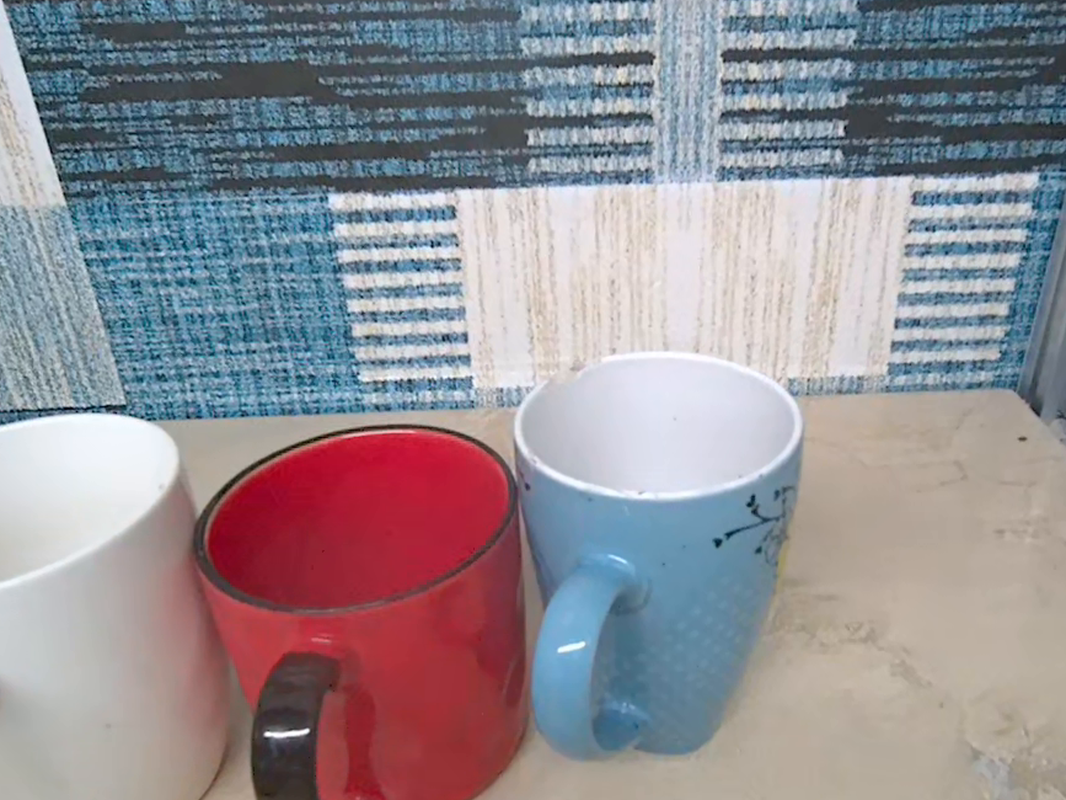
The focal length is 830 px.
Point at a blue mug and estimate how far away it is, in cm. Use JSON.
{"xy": [660, 447], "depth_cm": 27.4}
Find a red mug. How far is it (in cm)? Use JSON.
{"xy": [357, 539], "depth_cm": 28.1}
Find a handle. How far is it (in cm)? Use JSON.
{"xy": [587, 724], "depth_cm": 19.4}
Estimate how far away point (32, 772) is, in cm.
20.9
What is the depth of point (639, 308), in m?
0.489
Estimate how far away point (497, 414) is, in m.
0.478
